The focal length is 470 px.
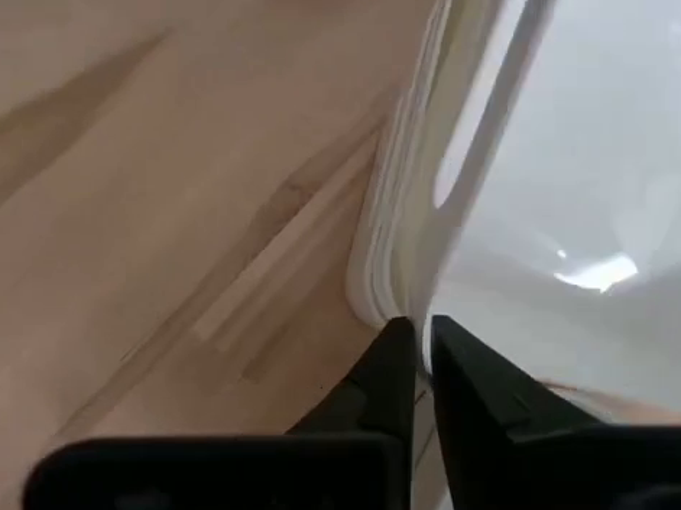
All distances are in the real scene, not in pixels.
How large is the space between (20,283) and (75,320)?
26 millimetres

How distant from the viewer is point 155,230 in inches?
8.42

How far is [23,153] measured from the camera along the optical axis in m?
0.209

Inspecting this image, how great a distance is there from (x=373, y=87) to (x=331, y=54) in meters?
0.027

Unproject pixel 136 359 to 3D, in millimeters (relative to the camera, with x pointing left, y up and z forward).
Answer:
(86, -44, 206)

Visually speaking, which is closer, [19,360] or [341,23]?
[19,360]

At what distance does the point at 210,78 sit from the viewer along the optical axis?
0.227 meters

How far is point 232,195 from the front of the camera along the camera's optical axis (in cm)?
22.2

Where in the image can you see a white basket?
[631, 184]

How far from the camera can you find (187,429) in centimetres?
20.6

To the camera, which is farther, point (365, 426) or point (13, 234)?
point (13, 234)

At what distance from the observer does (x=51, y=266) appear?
20.5cm

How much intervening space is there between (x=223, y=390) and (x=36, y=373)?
0.074 meters

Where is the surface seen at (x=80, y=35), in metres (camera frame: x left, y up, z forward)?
(0.116, 0.099, 0.219)

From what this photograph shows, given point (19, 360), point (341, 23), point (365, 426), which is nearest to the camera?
point (365, 426)

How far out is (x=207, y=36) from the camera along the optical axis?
22.9 cm

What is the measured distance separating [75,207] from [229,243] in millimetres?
65

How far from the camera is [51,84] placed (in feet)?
0.702
